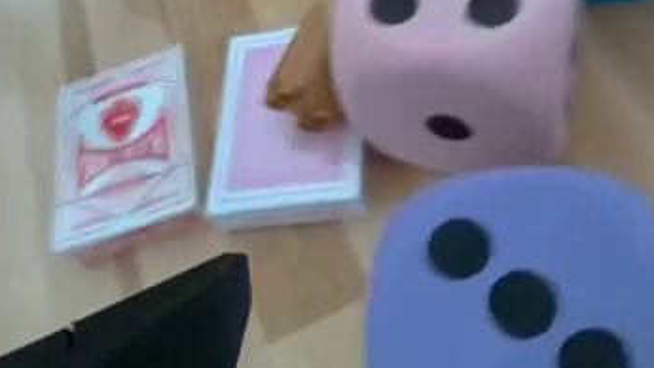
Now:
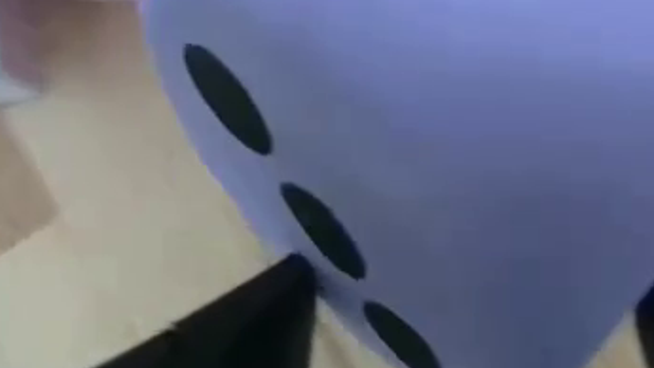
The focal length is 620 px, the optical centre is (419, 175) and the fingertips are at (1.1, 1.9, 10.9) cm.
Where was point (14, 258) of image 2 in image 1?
[337, 319]
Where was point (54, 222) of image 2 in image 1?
[364, 298]
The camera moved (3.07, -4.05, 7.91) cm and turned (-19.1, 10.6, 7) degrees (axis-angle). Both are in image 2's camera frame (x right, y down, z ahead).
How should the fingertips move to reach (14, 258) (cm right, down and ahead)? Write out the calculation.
In image 1: (337, 319)
Lens distortion: small
Corrected for the turn = (337, 319) rotated by (19.1, -10.6, -7) degrees = (225, 127)
Shift in x = 225 - 14 = 211 px
Pixels from centre = 225 - 419 = -194 px
Depth = (focal length · move right - pixels from centre · move ahead) / shift = (620 · 3.07 - (-194) · 7.91) / 211 = (1903.4 - (-1534.54)) / 211 = 3437.94 / 211 = 16.3 cm
Right of the camera ≈ -10.8 cm
Down from the camera ≈ 2.2 cm
Offset = (right, down, depth) - fingertips = (-10.8, 2.2, 16.3) - (1.1, 1.9, 10.9) = (-11.9, 0.3, 5.4) cm
Would closing now pinch that exact spot? no
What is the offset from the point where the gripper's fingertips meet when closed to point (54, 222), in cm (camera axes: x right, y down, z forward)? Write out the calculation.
In image 1: (364, 298)
Lens distortion: small
Corrected for the turn = (364, 298) rotated by (19.1, -10.6, -7) degrees = (249, 103)
Shift in x = 249 - 54 = 195 px
Pixels from centre = 249 - 419 = -170 px
Depth = (focal length · move right - pixels from centre · move ahead) / shift = (620 · 3.07 - (-170) · 7.91) / 195 = (1903.4 - (-1344.7)) / 195 = 3248.1 / 195 = 16.7 cm
Right of the camera = (x - centre x) · depth / focal length = (54 - 419) · 16.7 / 620 = -9.8 cm
Down from the camera = (y - centre y) · depth / focal length = (222 - 175) · 16.7 / 620 = 1.3 cm
Offset = (right, down, depth) - fingertips = (-9.8, 1.3, 16.7) - (1.1, 1.9, 10.9) = (-10.9, -0.6, 5.8) cm
Would closing now pinch that exact spot? no
